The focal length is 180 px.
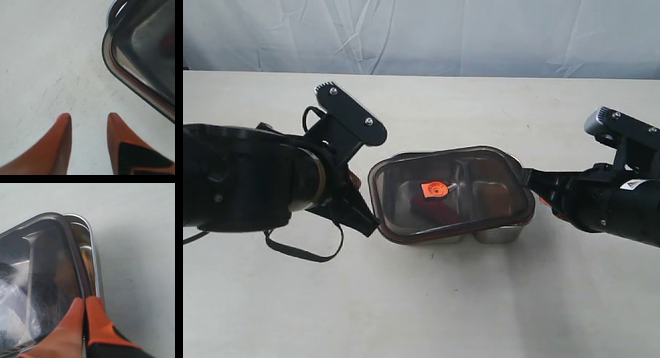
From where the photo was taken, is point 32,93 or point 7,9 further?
point 7,9

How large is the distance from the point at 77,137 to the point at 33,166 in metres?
0.194

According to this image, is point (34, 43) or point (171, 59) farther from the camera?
point (34, 43)

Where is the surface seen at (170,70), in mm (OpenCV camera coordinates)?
(101, -21, 219)

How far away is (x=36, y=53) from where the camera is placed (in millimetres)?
314

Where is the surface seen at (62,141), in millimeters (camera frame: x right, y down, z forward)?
(-12, 26, 87)

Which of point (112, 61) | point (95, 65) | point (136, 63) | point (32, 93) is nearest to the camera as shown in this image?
point (112, 61)

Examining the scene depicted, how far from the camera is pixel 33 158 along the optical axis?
0.070 metres

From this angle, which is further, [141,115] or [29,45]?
[29,45]

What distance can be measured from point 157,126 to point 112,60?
0.097 meters

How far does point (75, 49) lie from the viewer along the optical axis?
0.282 metres

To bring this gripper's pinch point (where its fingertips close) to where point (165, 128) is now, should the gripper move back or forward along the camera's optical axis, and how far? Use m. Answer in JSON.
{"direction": "forward", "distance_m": 0.090}

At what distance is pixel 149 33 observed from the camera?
0.235 meters

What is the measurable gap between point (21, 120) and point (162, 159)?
0.269m

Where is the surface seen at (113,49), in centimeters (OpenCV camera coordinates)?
(2.7, -4.0, 18.8)

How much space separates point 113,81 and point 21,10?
247mm

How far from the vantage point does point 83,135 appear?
25.0cm

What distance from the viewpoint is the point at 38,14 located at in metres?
0.332

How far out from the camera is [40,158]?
7.0 centimetres

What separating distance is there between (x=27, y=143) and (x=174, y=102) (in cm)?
21.9

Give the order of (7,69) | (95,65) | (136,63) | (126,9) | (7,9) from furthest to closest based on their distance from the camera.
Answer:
(7,9) → (7,69) → (95,65) → (136,63) → (126,9)

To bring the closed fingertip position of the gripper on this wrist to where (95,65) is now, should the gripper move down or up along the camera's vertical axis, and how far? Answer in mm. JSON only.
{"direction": "up", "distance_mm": 59}

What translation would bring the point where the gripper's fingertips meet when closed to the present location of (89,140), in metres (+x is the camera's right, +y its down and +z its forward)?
(0.001, 0.044, 0.124)

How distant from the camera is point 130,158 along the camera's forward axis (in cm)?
6.9

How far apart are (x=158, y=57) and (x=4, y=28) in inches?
11.99

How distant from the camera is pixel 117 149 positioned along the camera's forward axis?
87 mm

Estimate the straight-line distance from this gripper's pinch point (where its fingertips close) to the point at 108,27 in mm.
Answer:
121
